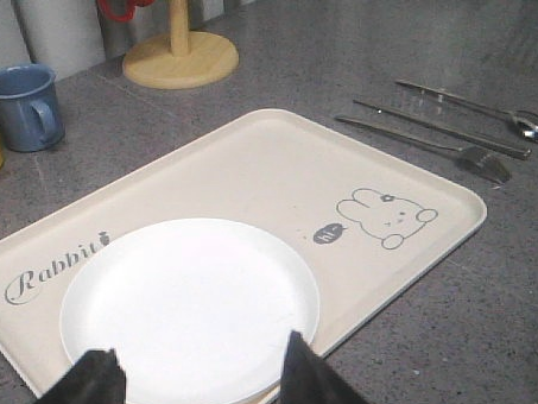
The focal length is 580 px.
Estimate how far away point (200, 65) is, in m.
0.723
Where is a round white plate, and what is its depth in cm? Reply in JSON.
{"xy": [196, 300], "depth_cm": 43.3}
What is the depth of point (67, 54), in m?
0.740
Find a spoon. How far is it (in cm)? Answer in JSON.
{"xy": [531, 125], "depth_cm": 57.8}
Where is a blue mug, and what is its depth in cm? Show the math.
Pixel: (19, 92)
Edge pixels: (14, 65), (29, 150)
Span in pixels = √((29 − 14)² + (150 − 65)²) = 86 px
Physical span ≈ 9.2 cm
Distance = focal length × physical span ÷ span in pixels = 580 × 9.2 ÷ 86 = 62.0 cm
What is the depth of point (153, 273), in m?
0.455
